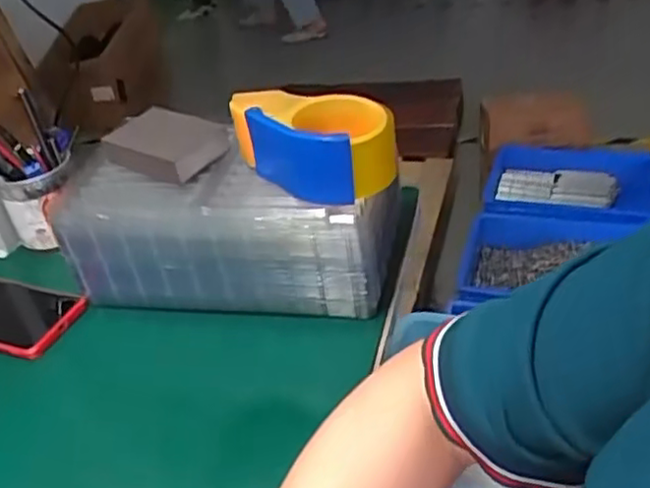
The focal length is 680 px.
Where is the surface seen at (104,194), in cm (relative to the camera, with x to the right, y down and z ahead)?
(-19.0, -4.3, 58.2)

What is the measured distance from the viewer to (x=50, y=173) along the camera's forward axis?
66.0 cm

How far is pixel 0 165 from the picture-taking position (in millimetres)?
639

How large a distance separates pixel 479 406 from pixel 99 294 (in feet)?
1.312

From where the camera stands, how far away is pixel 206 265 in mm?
556

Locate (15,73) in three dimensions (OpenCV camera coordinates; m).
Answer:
(-0.956, -0.527, 2.075)

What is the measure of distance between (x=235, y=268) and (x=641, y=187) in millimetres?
1321

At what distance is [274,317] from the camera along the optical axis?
57.9cm

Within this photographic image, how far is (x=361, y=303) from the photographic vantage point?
1.832 feet

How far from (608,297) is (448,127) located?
188.1cm

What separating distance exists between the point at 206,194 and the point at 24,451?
242mm

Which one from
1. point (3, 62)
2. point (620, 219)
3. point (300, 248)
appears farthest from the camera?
point (3, 62)

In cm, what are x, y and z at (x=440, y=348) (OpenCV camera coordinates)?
(6.0, 5.5, 36.1)

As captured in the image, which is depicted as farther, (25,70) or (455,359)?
(25,70)

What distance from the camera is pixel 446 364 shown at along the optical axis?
34.9cm

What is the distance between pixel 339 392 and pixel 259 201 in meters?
0.167

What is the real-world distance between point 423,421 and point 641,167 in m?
1.478

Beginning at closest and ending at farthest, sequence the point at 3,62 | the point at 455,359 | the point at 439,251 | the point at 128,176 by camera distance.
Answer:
1. the point at 455,359
2. the point at 128,176
3. the point at 439,251
4. the point at 3,62

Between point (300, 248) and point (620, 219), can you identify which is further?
point (620, 219)

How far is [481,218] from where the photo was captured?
151.2cm

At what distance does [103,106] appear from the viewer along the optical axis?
241.5 centimetres

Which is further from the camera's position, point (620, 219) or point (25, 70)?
point (25, 70)

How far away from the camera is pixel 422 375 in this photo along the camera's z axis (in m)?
0.369
